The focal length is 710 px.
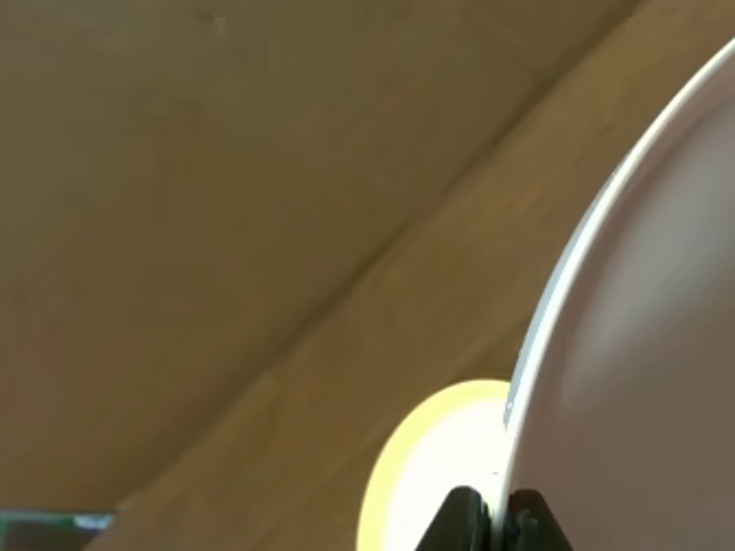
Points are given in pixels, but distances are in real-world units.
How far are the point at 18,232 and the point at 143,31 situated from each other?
0.196 meters

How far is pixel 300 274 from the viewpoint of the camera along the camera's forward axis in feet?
2.129

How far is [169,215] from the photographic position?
1.890 ft

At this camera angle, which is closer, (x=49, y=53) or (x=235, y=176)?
(x=49, y=53)

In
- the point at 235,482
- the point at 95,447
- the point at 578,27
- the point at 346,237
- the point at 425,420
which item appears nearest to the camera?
the point at 425,420

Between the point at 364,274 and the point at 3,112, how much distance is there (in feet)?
0.970

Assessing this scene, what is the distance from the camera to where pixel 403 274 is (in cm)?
60.5

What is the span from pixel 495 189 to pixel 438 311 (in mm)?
105

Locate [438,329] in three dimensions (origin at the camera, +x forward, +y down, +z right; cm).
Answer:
(54.2, 4.1, 5.5)

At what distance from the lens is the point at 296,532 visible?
1.946ft

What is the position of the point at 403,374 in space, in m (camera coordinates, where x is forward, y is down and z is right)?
(0.555, 0.077, 0.029)

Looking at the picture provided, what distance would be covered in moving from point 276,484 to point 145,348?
17.4cm

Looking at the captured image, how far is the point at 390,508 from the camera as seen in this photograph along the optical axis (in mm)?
445

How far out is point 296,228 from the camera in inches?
23.90

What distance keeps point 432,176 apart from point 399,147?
42mm

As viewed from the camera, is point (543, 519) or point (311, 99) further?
point (311, 99)

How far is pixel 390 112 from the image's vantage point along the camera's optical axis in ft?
1.751

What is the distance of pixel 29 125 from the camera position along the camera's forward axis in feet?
1.655

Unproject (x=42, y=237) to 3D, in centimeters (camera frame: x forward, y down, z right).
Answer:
(57.6, -2.8, -23.7)

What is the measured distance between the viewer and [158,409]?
2.521ft

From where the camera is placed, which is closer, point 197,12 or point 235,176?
point 197,12

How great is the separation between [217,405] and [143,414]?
7.1 cm

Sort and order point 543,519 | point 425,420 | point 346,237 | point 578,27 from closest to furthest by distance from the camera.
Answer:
point 543,519 → point 425,420 → point 578,27 → point 346,237
